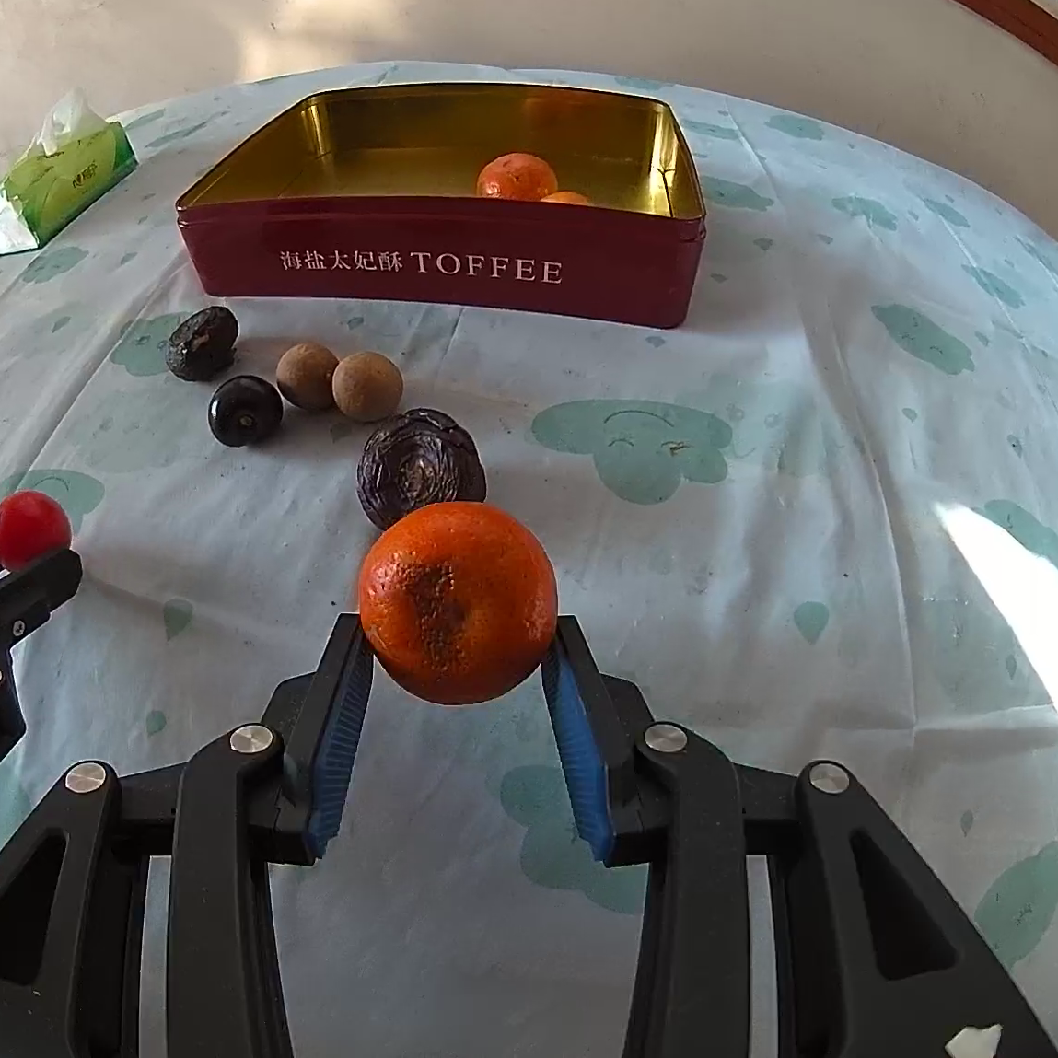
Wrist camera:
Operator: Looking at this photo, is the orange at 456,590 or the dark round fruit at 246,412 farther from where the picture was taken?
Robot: dark round fruit
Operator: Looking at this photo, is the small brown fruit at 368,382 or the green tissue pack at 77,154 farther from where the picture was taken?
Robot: green tissue pack
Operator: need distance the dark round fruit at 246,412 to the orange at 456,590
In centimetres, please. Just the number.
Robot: 12
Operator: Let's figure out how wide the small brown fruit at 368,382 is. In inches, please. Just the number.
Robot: 1
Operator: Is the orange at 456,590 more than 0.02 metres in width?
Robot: Yep
